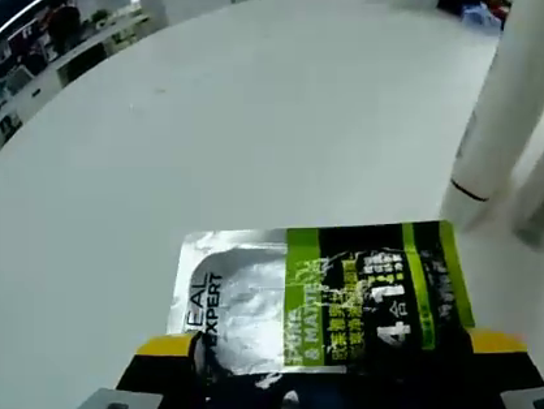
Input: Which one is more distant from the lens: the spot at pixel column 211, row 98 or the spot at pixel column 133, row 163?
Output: the spot at pixel column 211, row 98
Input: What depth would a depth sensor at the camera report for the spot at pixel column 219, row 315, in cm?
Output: approx. 13.0cm
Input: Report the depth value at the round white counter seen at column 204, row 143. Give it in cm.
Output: approx. 22.7cm
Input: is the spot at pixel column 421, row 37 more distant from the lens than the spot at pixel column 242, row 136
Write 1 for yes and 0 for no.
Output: 1
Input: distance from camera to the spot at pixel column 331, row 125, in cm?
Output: approx. 21.6cm
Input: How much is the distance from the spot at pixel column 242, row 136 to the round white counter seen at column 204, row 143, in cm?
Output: approx. 3.3cm
